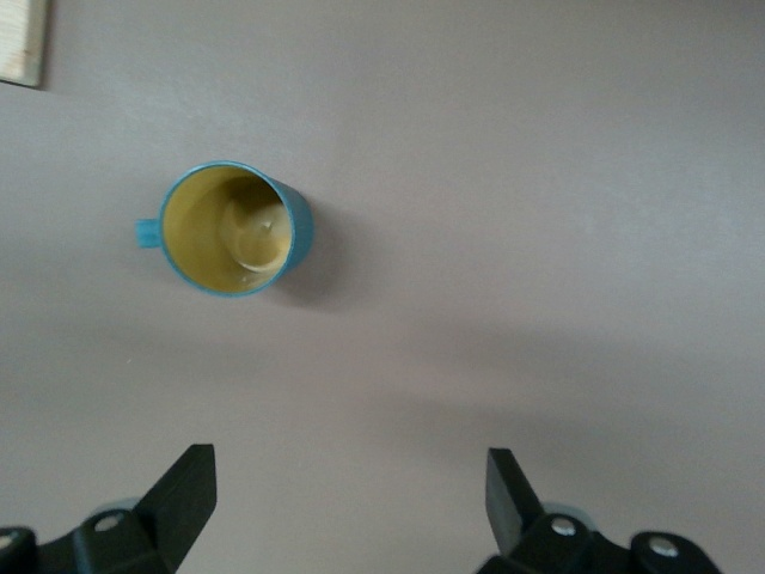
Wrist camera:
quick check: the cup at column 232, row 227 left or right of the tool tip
left
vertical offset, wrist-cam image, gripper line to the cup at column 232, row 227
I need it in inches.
Shift 3.3 inches up to line up.
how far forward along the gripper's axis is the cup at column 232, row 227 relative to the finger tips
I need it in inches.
Looks like 8.5 inches.
